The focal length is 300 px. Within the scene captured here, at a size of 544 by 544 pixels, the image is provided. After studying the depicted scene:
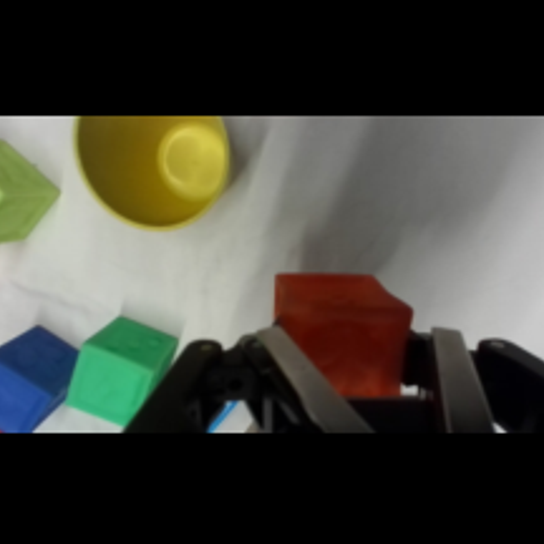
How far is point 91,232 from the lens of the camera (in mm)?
244

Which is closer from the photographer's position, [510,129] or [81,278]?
[510,129]

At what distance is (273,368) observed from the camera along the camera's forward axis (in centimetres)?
9.5

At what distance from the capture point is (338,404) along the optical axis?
0.075 meters

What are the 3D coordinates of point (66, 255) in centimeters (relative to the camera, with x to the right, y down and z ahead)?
(-16.9, -1.3, 25.0)

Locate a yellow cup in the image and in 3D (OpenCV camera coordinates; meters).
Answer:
(154, 167), at (-0.084, -0.075, 0.221)

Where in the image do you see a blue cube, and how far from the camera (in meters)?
(28,376), 0.227 meters

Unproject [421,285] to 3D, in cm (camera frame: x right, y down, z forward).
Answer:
(11.9, 1.1, 24.3)

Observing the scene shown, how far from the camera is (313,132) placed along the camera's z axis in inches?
8.63

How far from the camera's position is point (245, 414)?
28.0 cm

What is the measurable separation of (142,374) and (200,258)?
9.6cm

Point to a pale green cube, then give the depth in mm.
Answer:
(13,192), 199 mm

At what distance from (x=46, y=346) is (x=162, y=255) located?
0.419 ft

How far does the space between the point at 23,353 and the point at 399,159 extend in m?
0.322

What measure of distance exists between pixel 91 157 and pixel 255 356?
0.462 ft

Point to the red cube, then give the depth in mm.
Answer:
[341,331], 124 mm

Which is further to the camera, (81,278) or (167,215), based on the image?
(81,278)

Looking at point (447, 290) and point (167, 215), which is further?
point (447, 290)

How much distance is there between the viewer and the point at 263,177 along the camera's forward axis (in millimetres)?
228

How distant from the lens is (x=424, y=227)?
232mm

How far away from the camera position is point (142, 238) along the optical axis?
0.244 meters
